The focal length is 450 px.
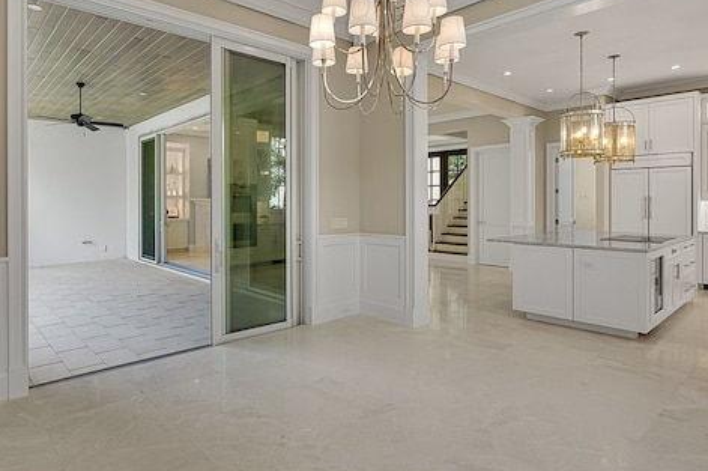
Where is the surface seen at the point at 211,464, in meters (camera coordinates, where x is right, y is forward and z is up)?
(-0.73, 2.27, -1.14)

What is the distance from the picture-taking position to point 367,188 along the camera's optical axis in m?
5.23

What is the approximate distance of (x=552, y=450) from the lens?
8.39ft

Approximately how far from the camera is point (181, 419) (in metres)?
2.71

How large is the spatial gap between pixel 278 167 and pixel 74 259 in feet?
23.3

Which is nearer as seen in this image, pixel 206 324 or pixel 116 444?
pixel 116 444

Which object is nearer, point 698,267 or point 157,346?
point 157,346

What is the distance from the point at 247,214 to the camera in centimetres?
433

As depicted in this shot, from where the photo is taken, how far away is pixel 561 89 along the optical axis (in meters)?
7.91

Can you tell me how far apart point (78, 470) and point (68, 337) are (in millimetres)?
2505

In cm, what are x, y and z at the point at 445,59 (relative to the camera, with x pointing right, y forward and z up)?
(56, 280, 111)

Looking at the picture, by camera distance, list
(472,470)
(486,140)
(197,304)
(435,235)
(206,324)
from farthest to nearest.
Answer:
(435,235), (486,140), (197,304), (206,324), (472,470)

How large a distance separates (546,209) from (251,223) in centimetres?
679

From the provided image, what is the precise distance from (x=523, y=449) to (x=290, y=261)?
2784mm

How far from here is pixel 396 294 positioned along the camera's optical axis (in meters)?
4.98

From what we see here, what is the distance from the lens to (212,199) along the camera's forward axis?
13.1ft

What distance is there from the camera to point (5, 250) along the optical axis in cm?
277

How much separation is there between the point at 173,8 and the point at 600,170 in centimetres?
739

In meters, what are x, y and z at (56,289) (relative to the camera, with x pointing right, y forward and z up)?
(-4.50, 6.42, -0.82)

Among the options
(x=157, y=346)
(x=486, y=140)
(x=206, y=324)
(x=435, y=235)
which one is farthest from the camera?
(x=435, y=235)

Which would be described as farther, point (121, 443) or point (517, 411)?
point (517, 411)

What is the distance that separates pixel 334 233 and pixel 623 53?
4.55m

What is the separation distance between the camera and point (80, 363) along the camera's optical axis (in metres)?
3.55
